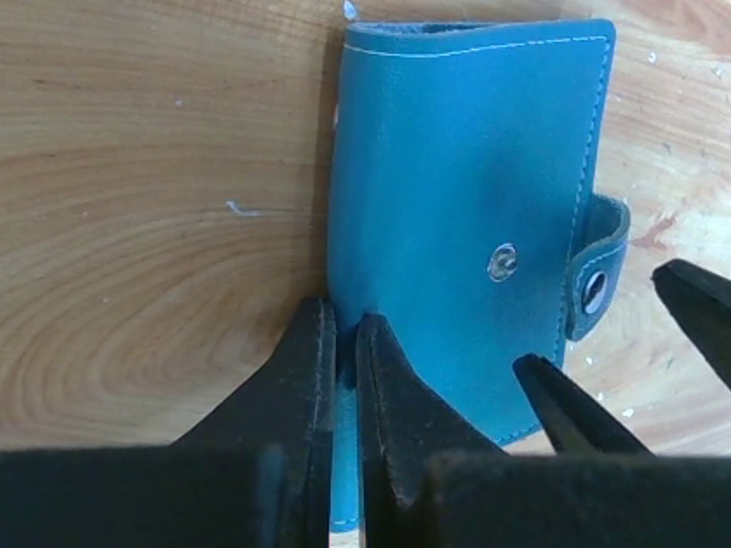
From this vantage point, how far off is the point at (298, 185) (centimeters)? 13.7 cm.
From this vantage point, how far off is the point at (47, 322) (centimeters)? 11.6 cm.
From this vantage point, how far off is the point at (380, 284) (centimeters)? 14.2 cm.
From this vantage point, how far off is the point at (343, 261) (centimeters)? 13.9 cm.
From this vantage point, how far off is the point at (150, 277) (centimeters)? 12.5 cm.
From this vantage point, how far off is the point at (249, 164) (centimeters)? 12.9 cm.
